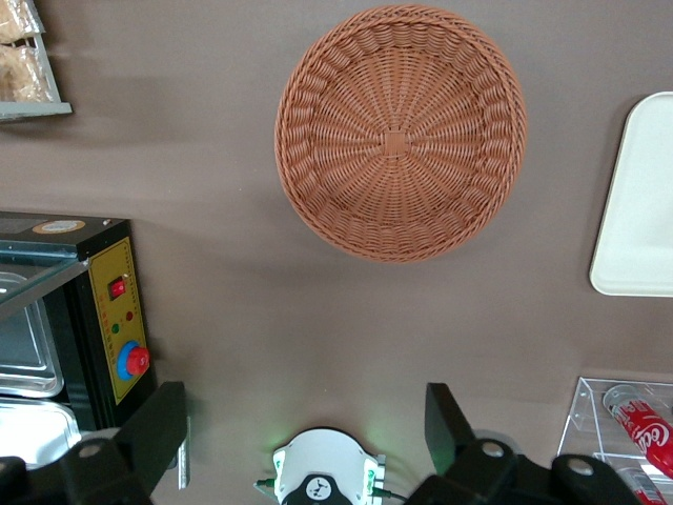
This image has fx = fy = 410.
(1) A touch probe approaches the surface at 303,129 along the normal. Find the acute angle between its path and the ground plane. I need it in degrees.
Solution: About 36 deg
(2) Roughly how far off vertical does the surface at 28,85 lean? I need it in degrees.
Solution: About 68 deg
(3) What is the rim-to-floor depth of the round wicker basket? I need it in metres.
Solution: About 0.05 m
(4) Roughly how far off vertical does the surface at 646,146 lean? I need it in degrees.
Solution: About 90 deg
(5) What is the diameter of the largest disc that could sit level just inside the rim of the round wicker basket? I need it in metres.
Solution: About 0.27 m
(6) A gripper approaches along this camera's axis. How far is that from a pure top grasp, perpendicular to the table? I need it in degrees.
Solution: About 21 deg
